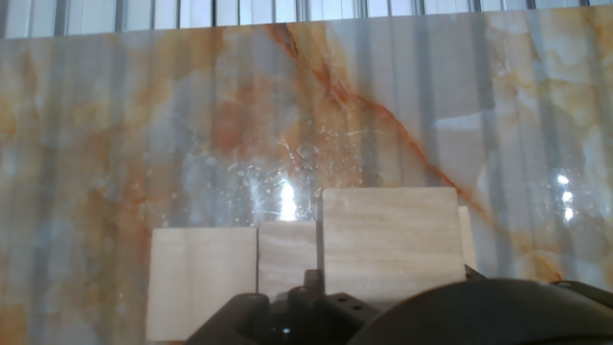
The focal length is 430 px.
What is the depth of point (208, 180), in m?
0.31
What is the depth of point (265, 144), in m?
0.31
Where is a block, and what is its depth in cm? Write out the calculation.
Pixel: (203, 268)
Opposite edges: (149, 284), (255, 284)
Span in the image = 255 - 149 = 106 px
Actual span ~ 5.7 cm
Depth = focal length * actual span / span in the image = 430 * 5.7 / 106 = 23.1 cm
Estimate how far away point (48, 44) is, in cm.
32.2
